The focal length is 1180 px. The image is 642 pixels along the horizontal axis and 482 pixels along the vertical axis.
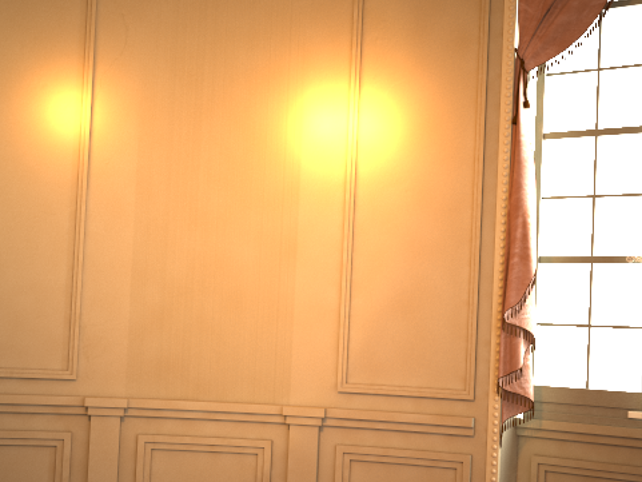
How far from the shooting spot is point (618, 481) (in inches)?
219

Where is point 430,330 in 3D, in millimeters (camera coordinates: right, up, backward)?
(542, -444, -5856)

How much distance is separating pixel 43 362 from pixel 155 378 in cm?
57

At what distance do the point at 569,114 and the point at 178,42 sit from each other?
79.8 inches

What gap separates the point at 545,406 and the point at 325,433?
1.11 metres

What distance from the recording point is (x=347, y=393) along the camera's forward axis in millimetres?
5949

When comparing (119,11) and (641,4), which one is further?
(119,11)

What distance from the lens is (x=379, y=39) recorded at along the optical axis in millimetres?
6063

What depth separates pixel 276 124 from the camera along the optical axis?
20.1 feet

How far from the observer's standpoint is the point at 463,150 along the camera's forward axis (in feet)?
19.3

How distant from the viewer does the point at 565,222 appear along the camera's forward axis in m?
5.86

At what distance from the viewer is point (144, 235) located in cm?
607

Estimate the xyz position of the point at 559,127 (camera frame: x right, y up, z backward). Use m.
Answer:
(1.19, 0.56, -5.93)

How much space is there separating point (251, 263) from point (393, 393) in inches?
38.7

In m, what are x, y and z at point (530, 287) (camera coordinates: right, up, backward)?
(1.00, -0.22, -5.65)

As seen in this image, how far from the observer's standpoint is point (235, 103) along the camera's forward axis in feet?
20.2

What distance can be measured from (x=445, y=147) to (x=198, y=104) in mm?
1295

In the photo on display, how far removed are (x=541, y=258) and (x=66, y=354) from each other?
244 centimetres

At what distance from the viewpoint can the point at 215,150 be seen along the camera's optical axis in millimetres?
6126
